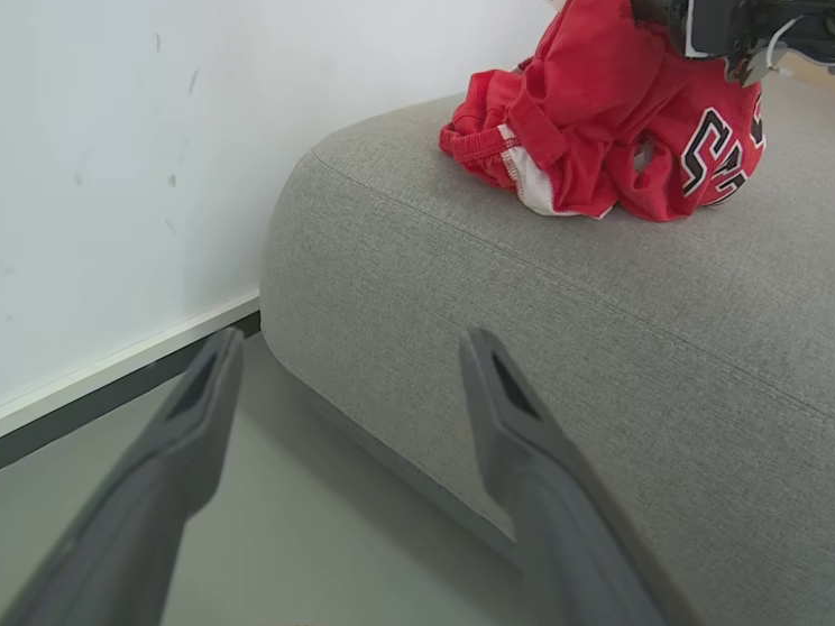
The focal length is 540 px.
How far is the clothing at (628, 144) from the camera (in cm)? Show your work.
Physical span ≈ 15.4 cm
Endpoints: (535, 53), (695, 209)
Span in pixels = sqrt((695 - 535)^2 + (209 - 53)^2) = 223 px
Distance from the camera = focal length * physical span / span in pixels = 540 * 15.4 / 223 = 37.3 cm
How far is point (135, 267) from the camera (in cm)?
55.6
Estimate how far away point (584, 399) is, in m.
0.36
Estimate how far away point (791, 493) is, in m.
0.30
